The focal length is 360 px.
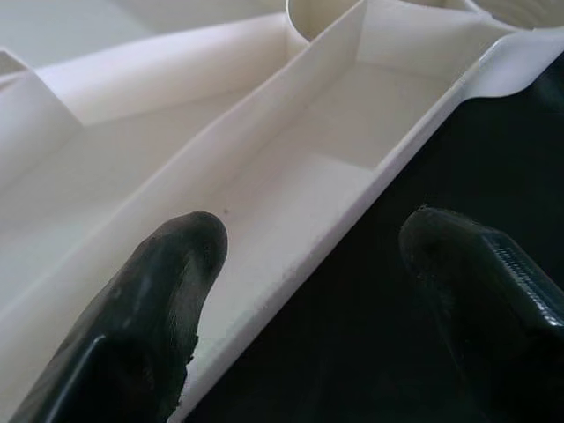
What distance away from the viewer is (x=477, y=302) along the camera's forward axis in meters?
0.068

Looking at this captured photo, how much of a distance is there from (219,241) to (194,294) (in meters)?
0.023

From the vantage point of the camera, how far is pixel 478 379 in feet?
0.226

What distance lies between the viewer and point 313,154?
18.5 cm

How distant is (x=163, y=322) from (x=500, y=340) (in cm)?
5.9

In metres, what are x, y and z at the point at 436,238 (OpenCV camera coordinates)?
(0.036, 0.007, 0.084)

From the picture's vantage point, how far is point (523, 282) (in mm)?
61

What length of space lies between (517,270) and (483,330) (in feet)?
0.043

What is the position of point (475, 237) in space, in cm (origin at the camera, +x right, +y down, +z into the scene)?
(3.9, 0.6, 7.2)

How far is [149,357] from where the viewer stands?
0.058 m

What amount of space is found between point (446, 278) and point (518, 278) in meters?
0.019

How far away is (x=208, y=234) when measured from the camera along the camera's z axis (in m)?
0.089

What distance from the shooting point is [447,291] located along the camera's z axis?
79 millimetres

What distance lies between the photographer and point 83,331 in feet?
0.183

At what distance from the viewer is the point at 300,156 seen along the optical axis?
18.5 centimetres

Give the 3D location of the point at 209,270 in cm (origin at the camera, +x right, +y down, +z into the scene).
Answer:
(-1.9, 1.5, 8.9)

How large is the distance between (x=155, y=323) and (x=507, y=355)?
6.1 centimetres
